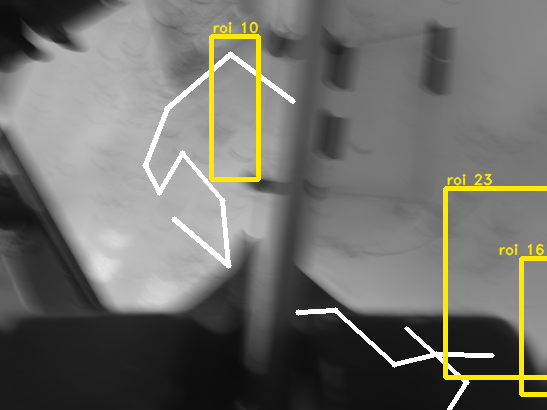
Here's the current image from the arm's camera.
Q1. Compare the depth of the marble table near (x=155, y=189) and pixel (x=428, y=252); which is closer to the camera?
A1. Looks like pixel (x=428, y=252).

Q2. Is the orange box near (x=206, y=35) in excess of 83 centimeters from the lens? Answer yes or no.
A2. no

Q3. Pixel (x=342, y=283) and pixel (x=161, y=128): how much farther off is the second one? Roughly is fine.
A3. Approximately 15 centimeters.

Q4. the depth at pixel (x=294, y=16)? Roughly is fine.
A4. That's 37 centimeters.

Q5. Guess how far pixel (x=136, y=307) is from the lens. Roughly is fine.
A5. Pixel (x=136, y=307) sits about 46 centimeters away.

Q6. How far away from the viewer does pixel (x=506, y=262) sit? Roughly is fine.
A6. Approximately 25 centimeters.

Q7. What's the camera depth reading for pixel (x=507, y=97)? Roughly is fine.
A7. The depth is 26 centimeters.

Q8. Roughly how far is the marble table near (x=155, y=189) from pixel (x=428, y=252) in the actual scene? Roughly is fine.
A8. Straight line: 35 centimeters.

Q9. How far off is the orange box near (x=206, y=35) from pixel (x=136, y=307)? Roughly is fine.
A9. Straight line: 37 centimeters.

